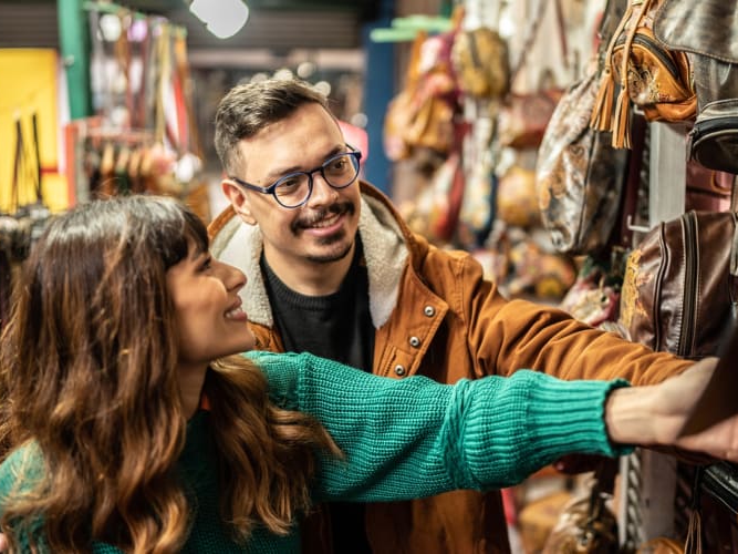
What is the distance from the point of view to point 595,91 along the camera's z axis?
2.10 meters

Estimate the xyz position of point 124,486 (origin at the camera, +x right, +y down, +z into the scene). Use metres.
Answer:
(-0.35, 0.30, 1.32)

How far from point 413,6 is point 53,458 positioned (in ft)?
19.6

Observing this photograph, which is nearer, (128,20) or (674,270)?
(674,270)

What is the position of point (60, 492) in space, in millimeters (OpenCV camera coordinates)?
(-435, 303, 1318)

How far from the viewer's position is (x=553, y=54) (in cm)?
382

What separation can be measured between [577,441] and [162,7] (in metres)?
6.23

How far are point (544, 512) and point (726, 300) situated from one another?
78.6 inches

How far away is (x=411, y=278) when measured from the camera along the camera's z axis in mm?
1954

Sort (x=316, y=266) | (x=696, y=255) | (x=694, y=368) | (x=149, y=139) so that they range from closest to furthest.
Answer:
1. (x=694, y=368)
2. (x=696, y=255)
3. (x=316, y=266)
4. (x=149, y=139)

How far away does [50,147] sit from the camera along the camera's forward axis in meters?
7.01

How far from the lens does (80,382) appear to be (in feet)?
4.35

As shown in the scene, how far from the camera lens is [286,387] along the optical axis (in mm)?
1578

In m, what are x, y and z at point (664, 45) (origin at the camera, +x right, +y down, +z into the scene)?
(0.44, -0.35, 1.41)

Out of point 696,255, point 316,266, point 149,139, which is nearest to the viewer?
point 696,255

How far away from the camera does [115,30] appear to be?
19.9 ft

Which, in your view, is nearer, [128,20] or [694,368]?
[694,368]

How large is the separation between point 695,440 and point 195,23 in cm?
700

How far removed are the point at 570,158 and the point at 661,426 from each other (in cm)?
112

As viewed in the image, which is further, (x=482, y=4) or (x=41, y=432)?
(x=482, y=4)

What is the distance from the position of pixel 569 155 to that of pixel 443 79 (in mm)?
2447

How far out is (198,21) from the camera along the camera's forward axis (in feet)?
24.4

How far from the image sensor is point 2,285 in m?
2.65
